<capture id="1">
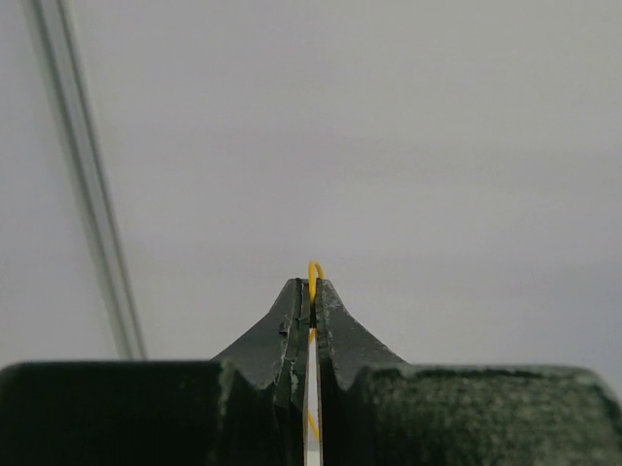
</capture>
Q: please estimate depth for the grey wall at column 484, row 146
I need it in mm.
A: About 470 mm.
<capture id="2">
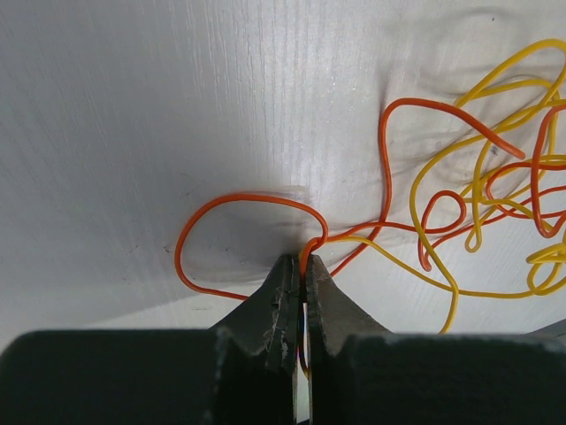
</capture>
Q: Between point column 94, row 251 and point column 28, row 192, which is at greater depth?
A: Point column 94, row 251 is further away.
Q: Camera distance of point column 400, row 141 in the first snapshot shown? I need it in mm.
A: About 475 mm from the camera.
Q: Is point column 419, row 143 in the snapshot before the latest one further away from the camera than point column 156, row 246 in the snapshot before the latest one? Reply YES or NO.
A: NO
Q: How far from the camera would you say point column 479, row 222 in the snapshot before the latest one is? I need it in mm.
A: 521 mm, roughly.
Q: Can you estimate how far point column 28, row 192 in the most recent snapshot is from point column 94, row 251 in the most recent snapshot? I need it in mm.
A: It's about 27 mm.
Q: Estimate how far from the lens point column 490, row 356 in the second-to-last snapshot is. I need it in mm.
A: It's about 640 mm away.
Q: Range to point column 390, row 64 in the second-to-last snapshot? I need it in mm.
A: About 434 mm from the camera.
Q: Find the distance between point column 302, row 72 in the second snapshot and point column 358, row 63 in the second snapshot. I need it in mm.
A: 15 mm or so.
